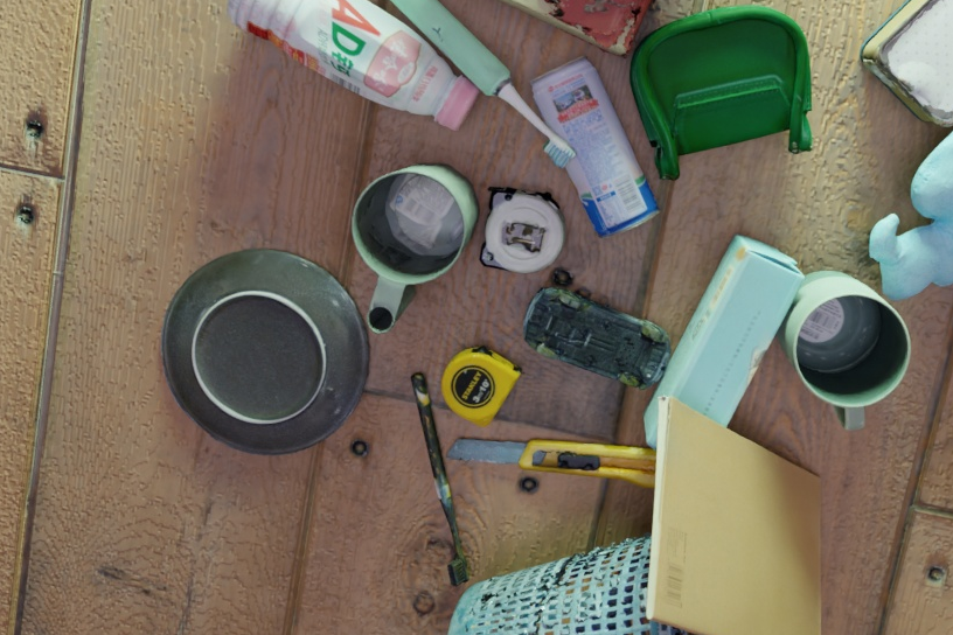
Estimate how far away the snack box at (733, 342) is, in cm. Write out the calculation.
Endpoints: (762, 242), (654, 448)
Physical span ≈ 18.0 cm
Span in pixels = √((762 − 654)² + (448 − 242)²) = 233 px
Focal length ≈ 1070 px
Distance from the camera = focal length × physical span / span in pixels = 1070 × 18.0 / 233 = 82.7 cm
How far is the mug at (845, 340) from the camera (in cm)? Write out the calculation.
Endpoints: (794, 299), (896, 388)
Physical span ≈ 10.2 cm
Span in pixels = √((896 − 794)² + (388 − 299)²) = 135 px
Distance from the camera = focal length × physical span / span in pixels = 1070 × 10.2 / 135 = 80.8 cm
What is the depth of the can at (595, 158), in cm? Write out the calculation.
Endpoints: (557, 68), (631, 229)
Physical span ≈ 13.7 cm
Span in pixels = √((631 − 557)² + (229 − 68)²) = 177 px
Distance from the camera = focal length × physical span / span in pixels = 1070 × 13.7 / 177 = 82.8 cm
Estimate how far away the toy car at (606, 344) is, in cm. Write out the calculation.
Endpoints: (526, 311), (666, 366)
Physical span ≈ 12.0 cm
Span in pixels = √((666 − 526)² + (366 − 311)²) = 150 px
Distance from the camera = focal length × physical span / span in pixels = 1070 × 12.0 / 150 = 85.6 cm
